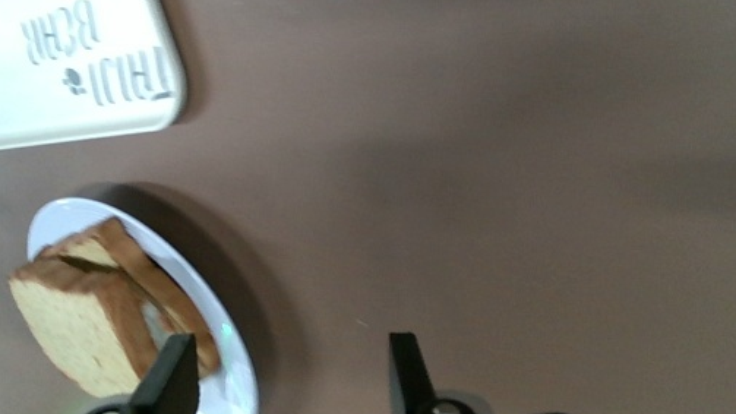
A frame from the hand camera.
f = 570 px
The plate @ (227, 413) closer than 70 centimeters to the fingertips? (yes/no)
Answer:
yes
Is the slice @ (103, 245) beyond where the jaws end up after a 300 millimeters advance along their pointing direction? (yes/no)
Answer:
no
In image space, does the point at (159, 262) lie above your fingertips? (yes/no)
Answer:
Yes.
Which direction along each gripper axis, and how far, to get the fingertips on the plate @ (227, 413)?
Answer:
Shift 5.9 centimeters to the left, 15.1 centimeters down and 21.7 centimeters forward.
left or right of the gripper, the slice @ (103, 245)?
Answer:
My answer: left.
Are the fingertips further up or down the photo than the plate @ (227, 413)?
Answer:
The fingertips are further up in the photo.
